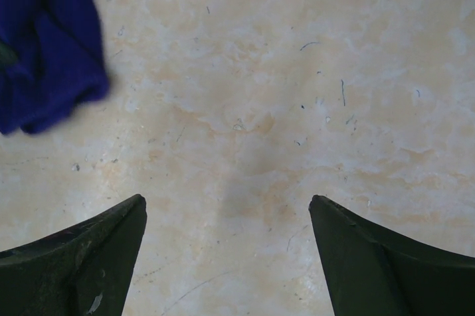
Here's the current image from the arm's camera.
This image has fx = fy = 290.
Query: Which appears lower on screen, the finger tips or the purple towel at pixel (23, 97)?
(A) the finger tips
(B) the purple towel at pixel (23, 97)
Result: (A)
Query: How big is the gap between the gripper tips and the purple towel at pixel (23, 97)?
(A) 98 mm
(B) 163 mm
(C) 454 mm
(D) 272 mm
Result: (D)
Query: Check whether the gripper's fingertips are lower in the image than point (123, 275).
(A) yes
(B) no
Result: (B)
